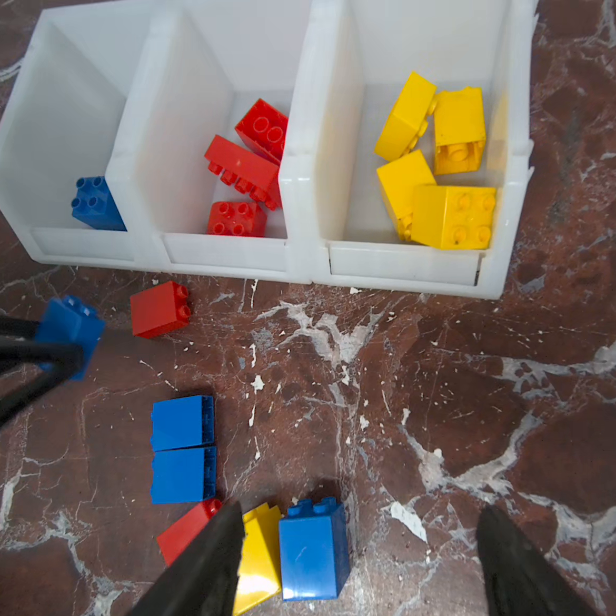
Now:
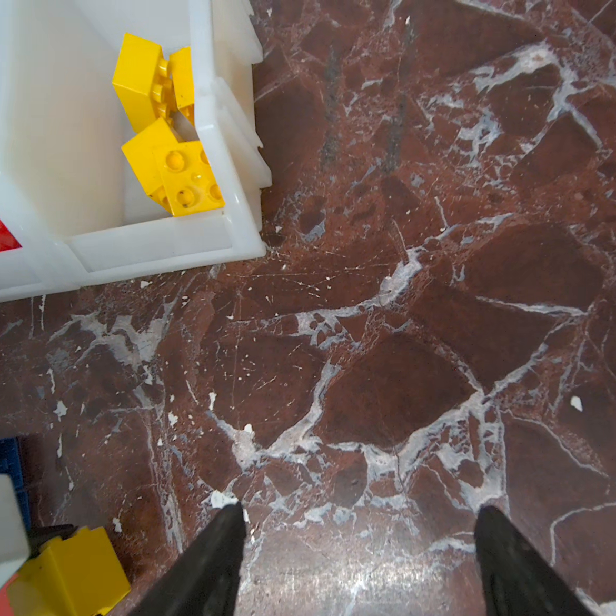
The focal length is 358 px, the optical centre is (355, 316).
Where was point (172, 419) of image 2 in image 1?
[364, 422]
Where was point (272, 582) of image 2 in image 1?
[442, 606]
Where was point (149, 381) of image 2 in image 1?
[345, 381]
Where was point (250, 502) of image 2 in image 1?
[430, 523]
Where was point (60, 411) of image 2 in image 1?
[257, 385]
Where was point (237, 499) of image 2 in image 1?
[417, 517]
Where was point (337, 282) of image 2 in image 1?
[549, 339]
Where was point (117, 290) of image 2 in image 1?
[327, 290]
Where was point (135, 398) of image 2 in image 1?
[330, 393]
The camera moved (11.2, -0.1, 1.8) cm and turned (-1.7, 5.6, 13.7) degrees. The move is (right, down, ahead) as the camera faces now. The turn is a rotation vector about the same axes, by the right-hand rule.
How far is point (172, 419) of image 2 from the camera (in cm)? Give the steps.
In image 1: (364, 422)
Lens distortion: small, but non-square pixels can throw off triangulation
Estimated depth: about 22.4 cm
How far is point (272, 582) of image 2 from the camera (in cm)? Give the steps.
In image 1: (442, 606)
Lens distortion: small, but non-square pixels can throw off triangulation
Estimated depth: about 20.0 cm
